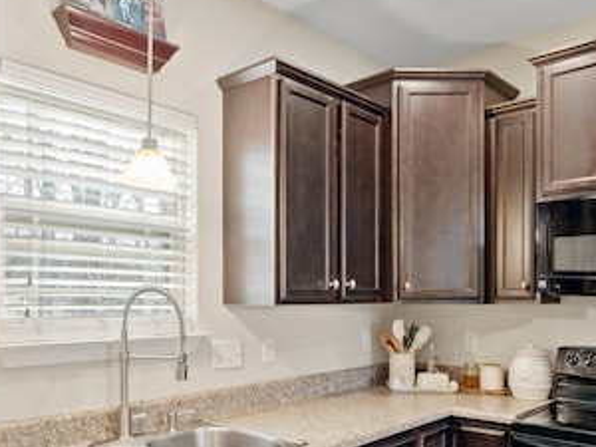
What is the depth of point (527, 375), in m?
2.967
